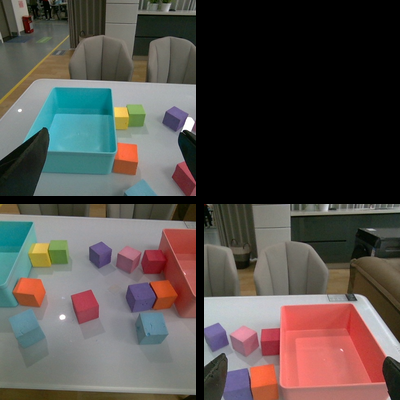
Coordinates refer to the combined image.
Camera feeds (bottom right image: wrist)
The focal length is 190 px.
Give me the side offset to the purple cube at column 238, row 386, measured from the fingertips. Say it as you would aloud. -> twelve centimetres left
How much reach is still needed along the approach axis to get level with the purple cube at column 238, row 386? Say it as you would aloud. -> twenty-one centimetres
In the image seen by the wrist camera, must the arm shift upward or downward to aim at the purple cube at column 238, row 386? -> down
